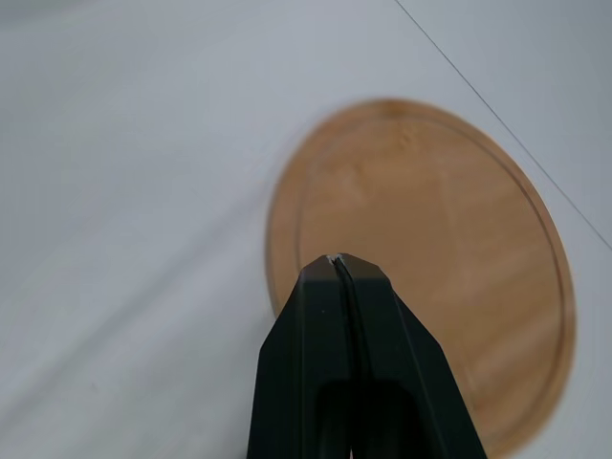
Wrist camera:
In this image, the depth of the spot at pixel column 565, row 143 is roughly 289 millimetres.
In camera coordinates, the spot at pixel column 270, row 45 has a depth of 213 millimetres.
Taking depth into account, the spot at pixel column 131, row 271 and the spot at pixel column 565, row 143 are 317 millimetres apart.
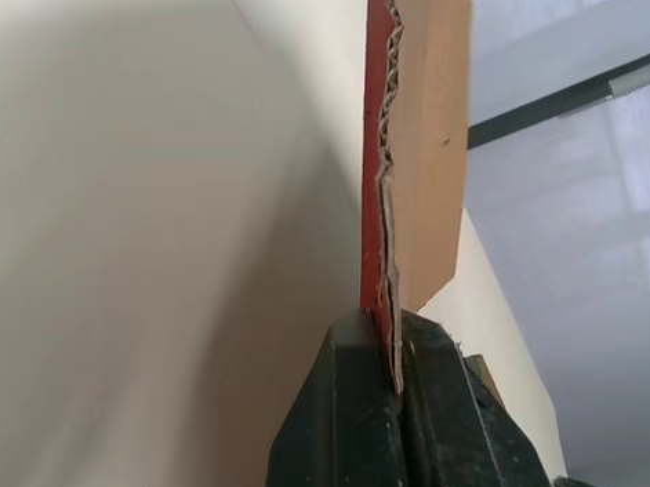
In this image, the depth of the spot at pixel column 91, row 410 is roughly 139 millimetres.
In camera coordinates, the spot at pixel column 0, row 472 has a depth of 115 millimetres.
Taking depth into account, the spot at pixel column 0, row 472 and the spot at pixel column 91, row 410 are 27 millimetres apart.
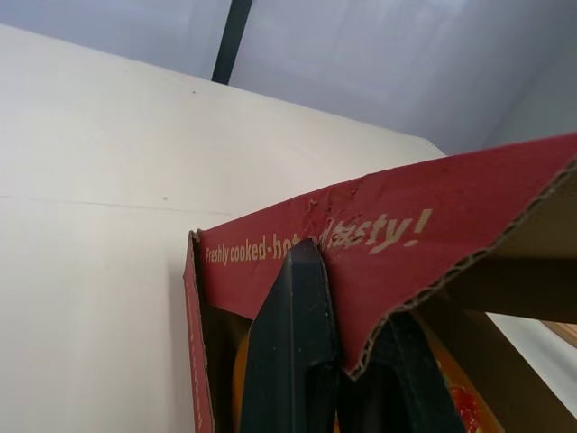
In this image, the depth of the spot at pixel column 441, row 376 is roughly 59 millimetres.
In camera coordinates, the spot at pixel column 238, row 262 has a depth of 148 millimetres.
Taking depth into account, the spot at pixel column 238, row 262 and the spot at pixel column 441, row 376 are 100 millimetres apart.
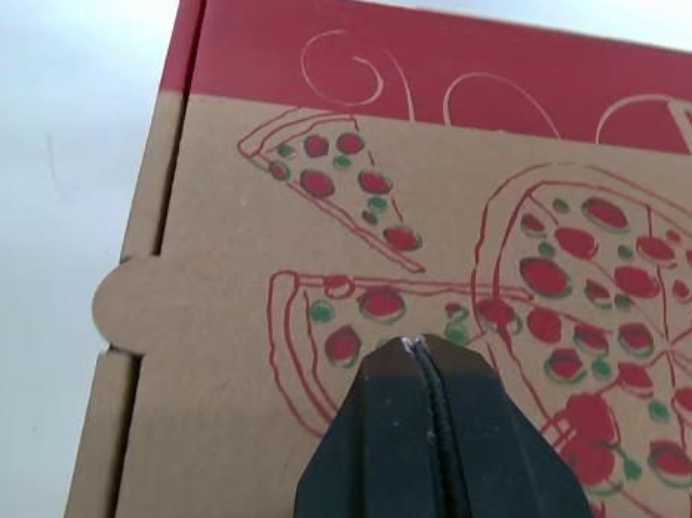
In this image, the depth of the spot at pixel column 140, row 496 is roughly 84 millimetres.
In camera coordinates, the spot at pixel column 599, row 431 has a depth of 100 millimetres.
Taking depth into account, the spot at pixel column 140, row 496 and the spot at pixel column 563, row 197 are 107 millimetres apart.
